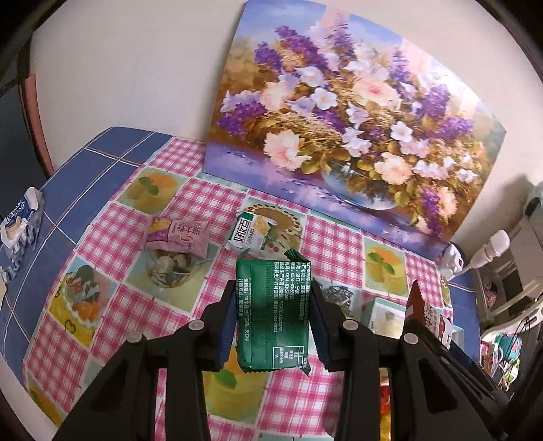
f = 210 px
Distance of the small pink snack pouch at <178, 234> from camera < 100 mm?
No.

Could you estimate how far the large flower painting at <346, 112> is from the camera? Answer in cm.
Around 29.7 cm.

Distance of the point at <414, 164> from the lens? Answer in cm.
Around 31.3 cm.

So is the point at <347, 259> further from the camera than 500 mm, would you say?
No.

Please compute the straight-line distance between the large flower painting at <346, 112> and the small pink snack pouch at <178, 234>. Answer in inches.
Around 13.3 in.

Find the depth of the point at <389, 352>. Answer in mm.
Around 61 mm.

